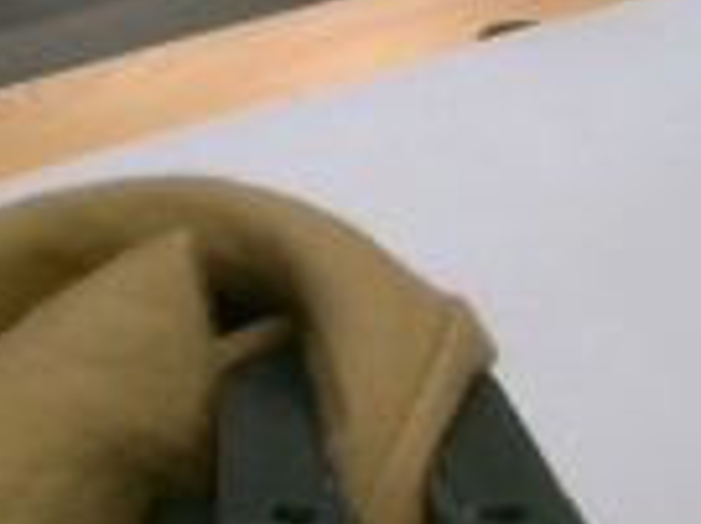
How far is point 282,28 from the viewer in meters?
0.59

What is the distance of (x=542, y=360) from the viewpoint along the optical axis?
0.40m

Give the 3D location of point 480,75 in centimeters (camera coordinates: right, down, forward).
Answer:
(5.7, -8.4, 53.5)

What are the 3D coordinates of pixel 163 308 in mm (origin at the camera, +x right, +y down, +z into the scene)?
(-19, 5, 113)

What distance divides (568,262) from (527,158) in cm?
6.5

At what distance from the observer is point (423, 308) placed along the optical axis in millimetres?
103

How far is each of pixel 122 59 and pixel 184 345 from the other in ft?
1.55

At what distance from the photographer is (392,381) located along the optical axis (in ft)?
0.31

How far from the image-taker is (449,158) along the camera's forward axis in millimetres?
486

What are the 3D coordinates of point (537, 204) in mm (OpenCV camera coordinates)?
(73, -22, 466)

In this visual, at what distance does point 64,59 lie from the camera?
5.331 ft

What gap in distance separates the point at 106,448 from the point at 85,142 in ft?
1.39

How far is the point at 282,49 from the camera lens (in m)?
0.58

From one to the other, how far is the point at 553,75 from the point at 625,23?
2.59 inches

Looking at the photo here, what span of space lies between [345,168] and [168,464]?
376 mm

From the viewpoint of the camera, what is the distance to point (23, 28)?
168.3 cm

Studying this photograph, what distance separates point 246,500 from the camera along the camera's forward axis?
0.08 metres
